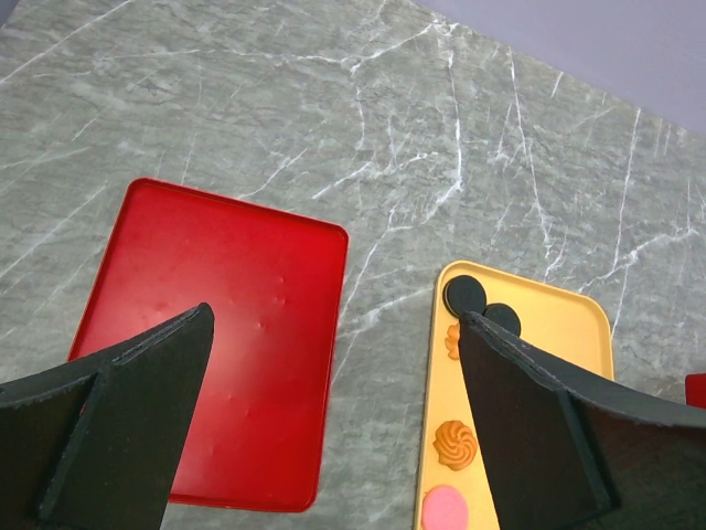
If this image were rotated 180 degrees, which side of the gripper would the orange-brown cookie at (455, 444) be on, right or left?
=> Left
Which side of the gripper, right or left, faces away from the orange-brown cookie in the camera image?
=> Left
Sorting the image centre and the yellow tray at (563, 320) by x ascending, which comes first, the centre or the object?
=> The centre
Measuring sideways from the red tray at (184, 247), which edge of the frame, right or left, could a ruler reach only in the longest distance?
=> Right
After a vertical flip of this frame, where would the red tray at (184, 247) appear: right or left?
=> Left
